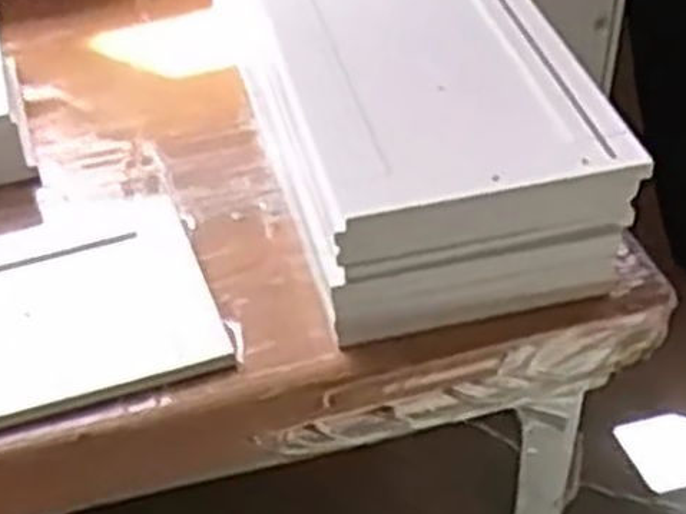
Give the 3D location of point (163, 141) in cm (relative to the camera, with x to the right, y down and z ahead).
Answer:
(-18.1, -11.6, 112.7)

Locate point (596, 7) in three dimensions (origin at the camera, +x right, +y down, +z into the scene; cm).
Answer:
(40.4, -39.9, 190.5)

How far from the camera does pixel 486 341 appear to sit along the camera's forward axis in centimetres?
87.8

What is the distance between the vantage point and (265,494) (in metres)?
1.592

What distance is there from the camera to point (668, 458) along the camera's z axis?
1.867m

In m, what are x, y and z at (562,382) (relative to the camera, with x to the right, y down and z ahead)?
(0.177, 0.104, 0.934)

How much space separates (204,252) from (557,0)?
111.2cm

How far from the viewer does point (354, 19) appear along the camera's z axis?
1001 mm

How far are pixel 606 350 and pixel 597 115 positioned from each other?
0.623 ft

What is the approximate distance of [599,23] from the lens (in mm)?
1934

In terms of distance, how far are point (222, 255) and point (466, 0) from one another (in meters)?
0.311

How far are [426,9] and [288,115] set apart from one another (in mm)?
161

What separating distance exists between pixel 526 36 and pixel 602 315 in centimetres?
24.6

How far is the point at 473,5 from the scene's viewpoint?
3.330ft

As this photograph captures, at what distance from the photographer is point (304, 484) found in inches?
63.26

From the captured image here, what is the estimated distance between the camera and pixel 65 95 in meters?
1.177

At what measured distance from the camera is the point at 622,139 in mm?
835
